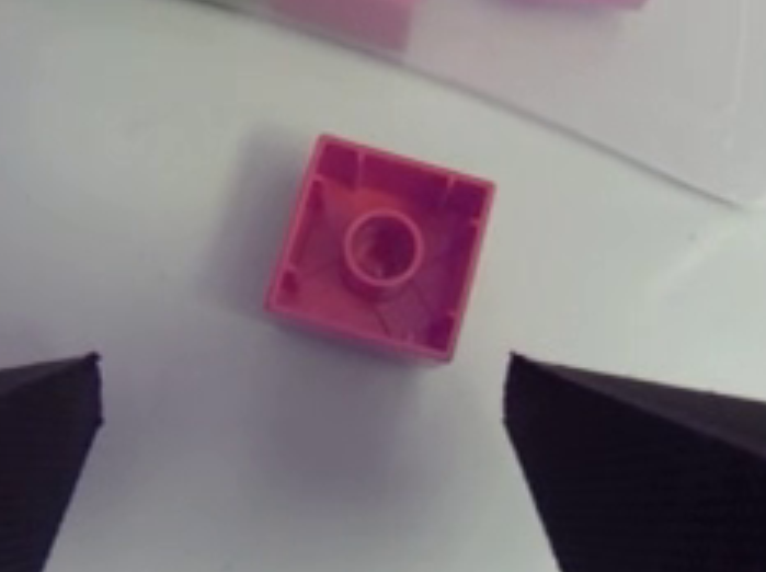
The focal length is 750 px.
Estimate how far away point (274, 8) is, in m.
0.16
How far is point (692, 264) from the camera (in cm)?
14.5
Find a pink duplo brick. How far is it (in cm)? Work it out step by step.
Location: (389, 218)
Opposite edges: (356, 338), (408, 158)
Size in the image = sqrt((408 - 356)^2 + (338 - 158)^2) = 187 px
Real size ≈ 3.3 cm
Distance from the camera = focal length * real size / size in the image = 750 * 3.3 / 187 = 13.2 cm
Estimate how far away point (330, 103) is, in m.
0.16
